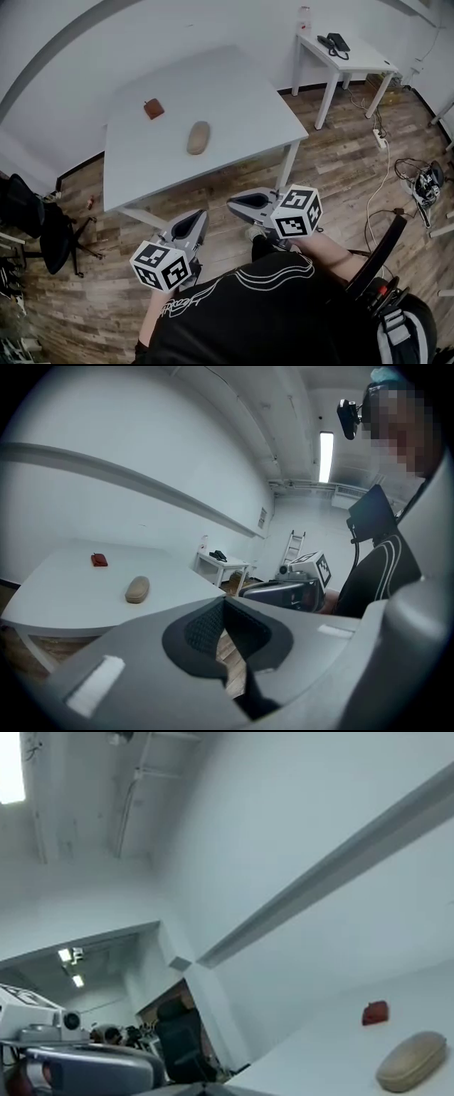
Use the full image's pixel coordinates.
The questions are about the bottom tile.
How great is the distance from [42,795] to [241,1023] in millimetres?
2764

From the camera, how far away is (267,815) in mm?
1364

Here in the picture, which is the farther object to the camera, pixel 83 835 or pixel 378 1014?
pixel 83 835

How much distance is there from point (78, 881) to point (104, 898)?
0.357 m

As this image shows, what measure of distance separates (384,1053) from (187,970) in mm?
2270

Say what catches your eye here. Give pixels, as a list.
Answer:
- case (412, 1063)

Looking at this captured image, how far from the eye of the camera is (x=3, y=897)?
1753mm

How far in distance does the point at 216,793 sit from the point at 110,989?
14.821 feet

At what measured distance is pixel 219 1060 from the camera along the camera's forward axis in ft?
7.505

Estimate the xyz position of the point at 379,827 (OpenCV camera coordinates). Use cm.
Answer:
(72.4, -44.2, 99.9)

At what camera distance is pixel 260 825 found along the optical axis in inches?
55.91

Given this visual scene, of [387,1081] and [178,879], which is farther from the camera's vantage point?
[178,879]

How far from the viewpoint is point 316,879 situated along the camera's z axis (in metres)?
1.313

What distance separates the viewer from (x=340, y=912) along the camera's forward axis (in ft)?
4.034

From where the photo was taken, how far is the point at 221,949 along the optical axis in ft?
7.167

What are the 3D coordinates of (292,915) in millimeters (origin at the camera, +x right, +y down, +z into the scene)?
(433, 2, 1491)

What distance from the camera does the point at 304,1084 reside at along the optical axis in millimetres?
427

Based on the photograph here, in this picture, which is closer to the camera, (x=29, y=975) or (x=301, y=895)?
(x=301, y=895)
